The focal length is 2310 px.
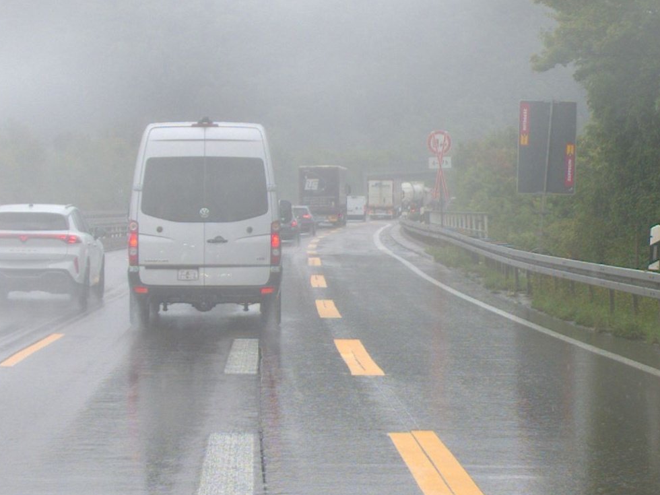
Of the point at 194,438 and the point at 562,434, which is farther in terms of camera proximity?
the point at 562,434

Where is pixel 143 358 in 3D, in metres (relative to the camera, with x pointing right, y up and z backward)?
(-2.31, -1.37, -28.58)

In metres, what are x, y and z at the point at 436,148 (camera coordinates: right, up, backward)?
(3.19, 2.94, -68.99)

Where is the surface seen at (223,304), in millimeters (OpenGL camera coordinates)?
(-1313, -706, -28595)

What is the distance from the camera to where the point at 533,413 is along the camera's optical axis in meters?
68.7

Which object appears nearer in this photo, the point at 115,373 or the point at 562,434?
the point at 115,373

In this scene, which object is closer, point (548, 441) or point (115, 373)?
point (115, 373)

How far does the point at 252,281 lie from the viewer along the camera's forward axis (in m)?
28.6

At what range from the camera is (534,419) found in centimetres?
6864

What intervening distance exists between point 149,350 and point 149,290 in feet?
2.42

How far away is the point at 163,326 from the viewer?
28663 mm

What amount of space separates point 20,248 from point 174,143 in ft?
21.5

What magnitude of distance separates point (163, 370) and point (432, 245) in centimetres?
4085

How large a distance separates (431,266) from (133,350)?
41002 mm

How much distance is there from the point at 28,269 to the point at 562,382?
3632cm

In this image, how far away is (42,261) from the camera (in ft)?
113

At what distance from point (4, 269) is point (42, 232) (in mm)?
796

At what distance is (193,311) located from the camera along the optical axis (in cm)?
2859

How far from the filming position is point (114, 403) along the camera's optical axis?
28494 mm

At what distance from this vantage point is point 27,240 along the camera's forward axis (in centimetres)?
3440

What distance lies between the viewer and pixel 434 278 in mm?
68954
